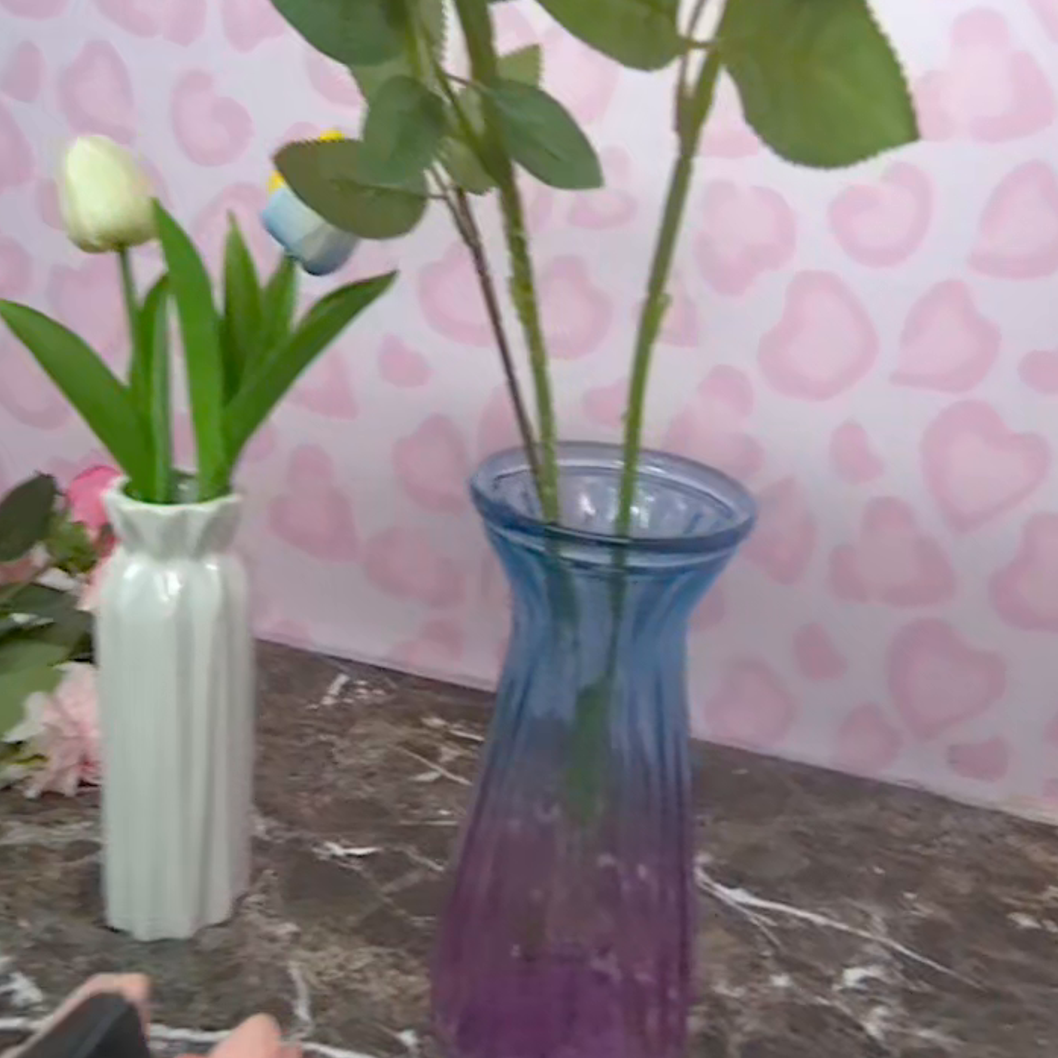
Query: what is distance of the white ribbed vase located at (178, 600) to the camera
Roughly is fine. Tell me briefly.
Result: Along the camera's viewing axis, the white ribbed vase located at (178, 600) is 40 centimeters out.
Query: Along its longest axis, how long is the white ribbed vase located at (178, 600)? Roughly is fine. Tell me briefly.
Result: At its longest, the white ribbed vase located at (178, 600) measures roughly 18 centimeters.
